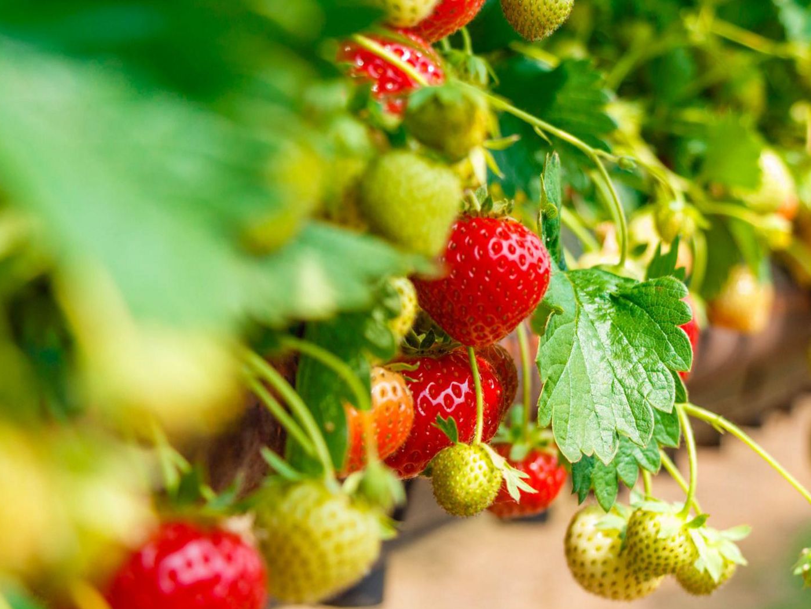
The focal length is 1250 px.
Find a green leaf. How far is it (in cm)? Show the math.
Position in the image: (610, 360)
Edges: (577, 459), (629, 279)
Apparent size = √((629 − 577)² + (459 − 279)²) = 187 px
Real size ≈ 4.8 cm
Distance = focal length × real size ÷ apparent size = 1250 × 4.8 ÷ 187 = 32.1 cm
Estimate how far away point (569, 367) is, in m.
0.317
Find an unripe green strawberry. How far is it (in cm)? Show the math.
Position in the image: (314, 540)
Edges: (256, 520), (374, 561)
Apparent size = √((374 − 256)² + (561 − 520)²) = 125 px
Real size ≈ 2.4 cm
Distance = focal length × real size ÷ apparent size = 1250 × 2.4 ÷ 125 = 24.0 cm
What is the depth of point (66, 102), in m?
0.175
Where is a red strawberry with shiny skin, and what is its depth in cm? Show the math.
Position in the image: (485, 280)
Edges: (446, 331), (527, 228)
Apparent size = √((527 − 446)² + (331 − 228)²) = 131 px
Real size ≈ 3.1 cm
Distance = focal length × real size ÷ apparent size = 1250 × 3.1 ÷ 131 = 29.6 cm
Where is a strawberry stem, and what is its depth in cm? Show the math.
Position in the image: (577, 145)
Edges: (456, 81), (624, 211)
Apparent size = √((624 − 456)² + (211 − 81)²) = 212 px
Real size ≈ 5.6 cm
Distance = focal length × real size ÷ apparent size = 1250 × 5.6 ÷ 212 = 33.0 cm
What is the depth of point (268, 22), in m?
0.188
